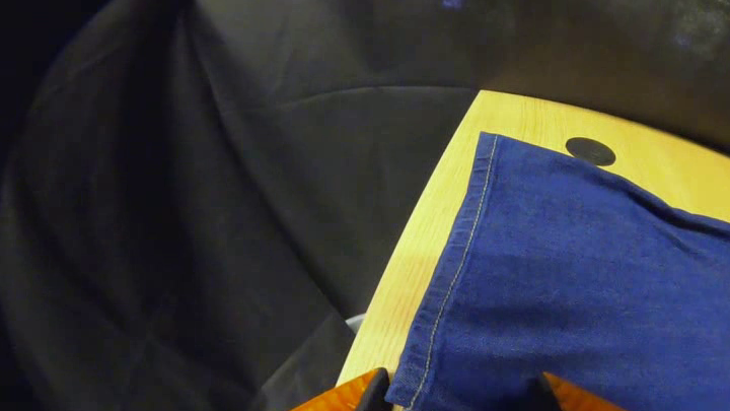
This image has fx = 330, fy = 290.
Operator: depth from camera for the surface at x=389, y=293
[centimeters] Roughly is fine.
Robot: Looks like 16 centimeters.
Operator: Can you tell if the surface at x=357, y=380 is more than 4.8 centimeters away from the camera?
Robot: Yes
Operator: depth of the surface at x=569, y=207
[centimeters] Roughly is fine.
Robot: Looks like 18 centimeters.
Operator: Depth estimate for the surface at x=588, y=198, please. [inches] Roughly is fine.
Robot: I'd say 7 inches.
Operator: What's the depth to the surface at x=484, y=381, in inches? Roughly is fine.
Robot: Roughly 4 inches.
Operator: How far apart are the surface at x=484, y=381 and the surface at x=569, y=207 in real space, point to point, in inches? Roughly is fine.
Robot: They're about 6 inches apart.
